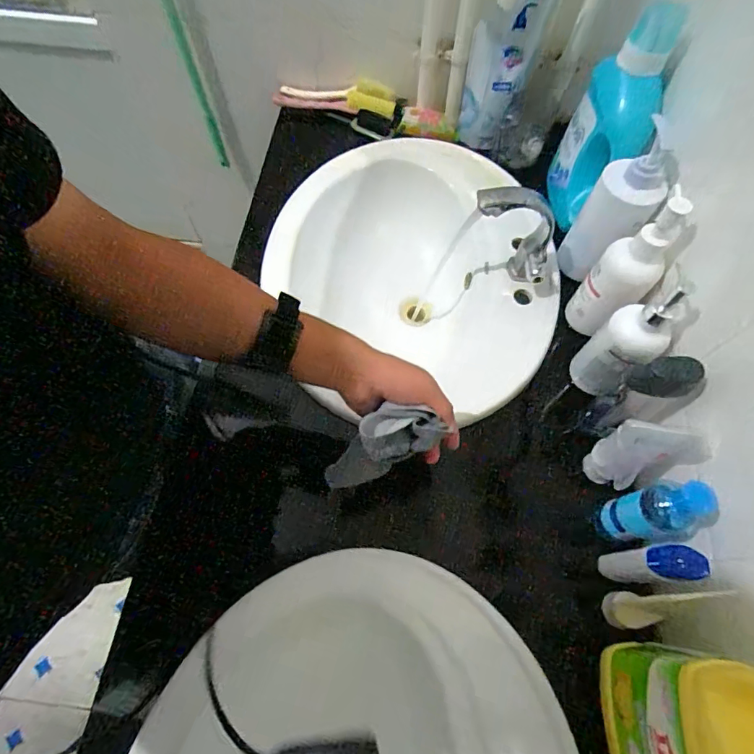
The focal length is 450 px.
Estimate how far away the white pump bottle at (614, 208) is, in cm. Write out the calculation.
Opposite edges: (667, 151), (558, 265)
Real size ~ 21.9 cm
Apparent size = sqrt((667 - 558)**2 + (265 - 151)**2) = 158 px
Depth = focal length * real size / apparent size = 450 * 21.9 / 158 = 62.4 cm
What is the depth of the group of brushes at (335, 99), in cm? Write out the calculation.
Opposite edges: (279, 89), (397, 101)
Real size ~ 23.1 cm
Apparent size = sqrt((397 - 279)**2 + (101 - 89)**2) = 119 px
Depth = focal length * real size / apparent size = 450 * 23.1 / 119 = 87.4 cm
